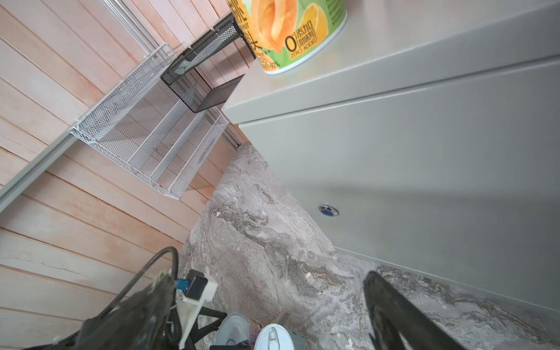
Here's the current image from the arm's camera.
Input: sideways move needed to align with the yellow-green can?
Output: right by 1.7 centimetres
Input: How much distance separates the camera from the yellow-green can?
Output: ~12.7 centimetres
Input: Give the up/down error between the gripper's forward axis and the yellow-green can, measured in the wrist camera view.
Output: up by 10.8 centimetres
